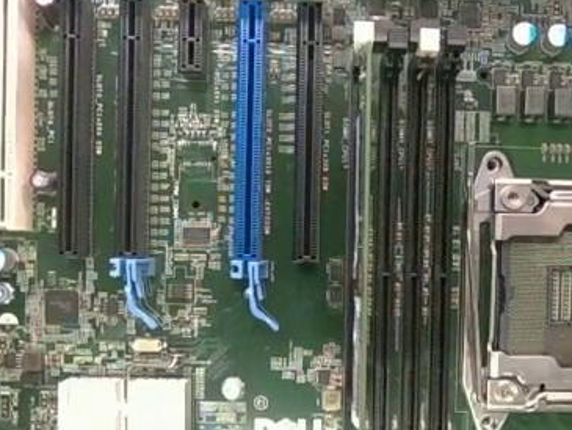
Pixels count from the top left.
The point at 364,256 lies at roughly 22 cm from the camera.
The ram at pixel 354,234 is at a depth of 22 cm.
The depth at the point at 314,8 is 22 cm.
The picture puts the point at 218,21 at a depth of 23 cm.
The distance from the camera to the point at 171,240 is 23 cm.
